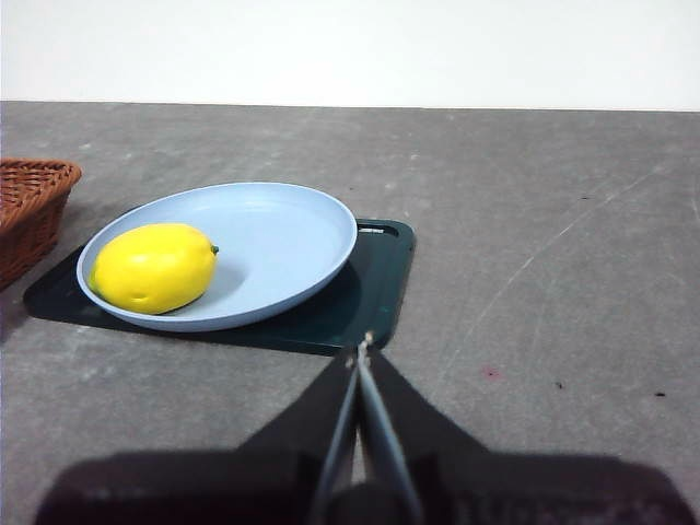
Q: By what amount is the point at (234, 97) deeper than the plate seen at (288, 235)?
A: about 37.3 centimetres
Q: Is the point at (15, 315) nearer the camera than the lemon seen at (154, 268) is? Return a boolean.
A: false
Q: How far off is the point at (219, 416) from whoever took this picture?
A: about 26.9 centimetres
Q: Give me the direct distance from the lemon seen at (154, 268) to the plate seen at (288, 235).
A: about 12.2 centimetres
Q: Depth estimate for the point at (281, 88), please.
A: about 75.3 centimetres
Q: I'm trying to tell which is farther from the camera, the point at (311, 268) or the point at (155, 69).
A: the point at (155, 69)
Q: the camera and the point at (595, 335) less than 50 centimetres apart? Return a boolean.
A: true
